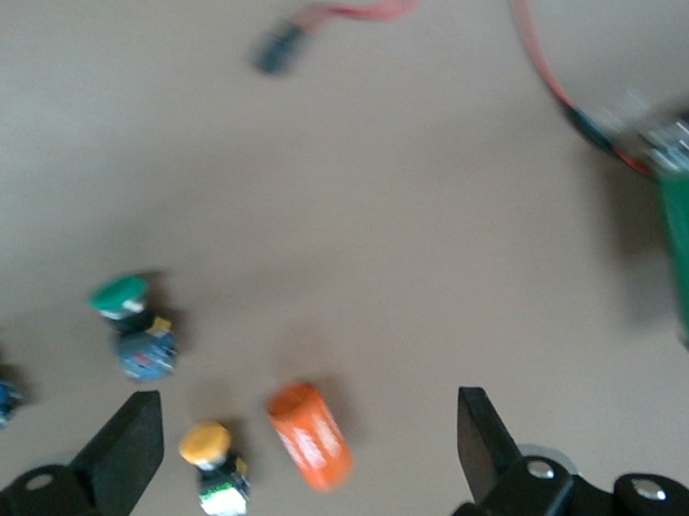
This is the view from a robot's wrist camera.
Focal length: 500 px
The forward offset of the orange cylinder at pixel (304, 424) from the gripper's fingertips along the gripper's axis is 22.6 centimeters.
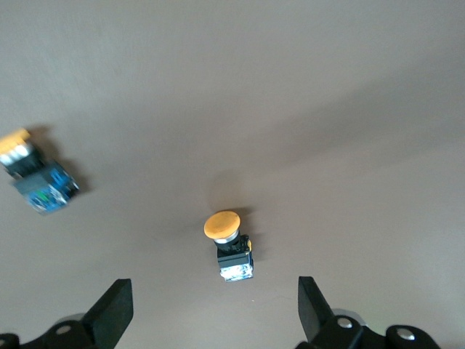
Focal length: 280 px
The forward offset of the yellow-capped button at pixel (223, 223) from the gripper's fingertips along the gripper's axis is 12.6 centimeters.
